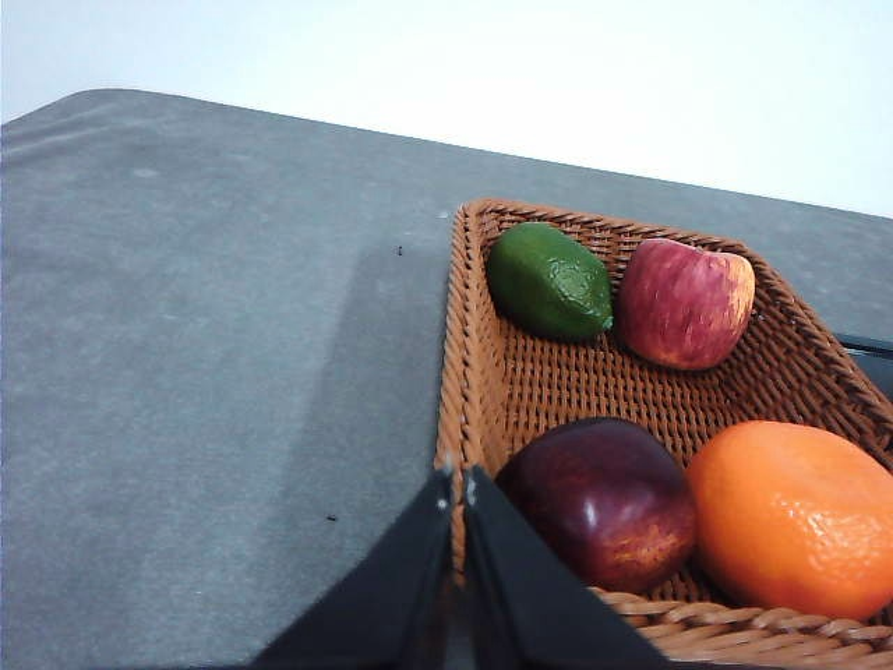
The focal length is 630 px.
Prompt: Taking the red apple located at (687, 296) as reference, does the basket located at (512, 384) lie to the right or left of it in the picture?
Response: left

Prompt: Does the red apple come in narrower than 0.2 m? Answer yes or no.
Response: yes

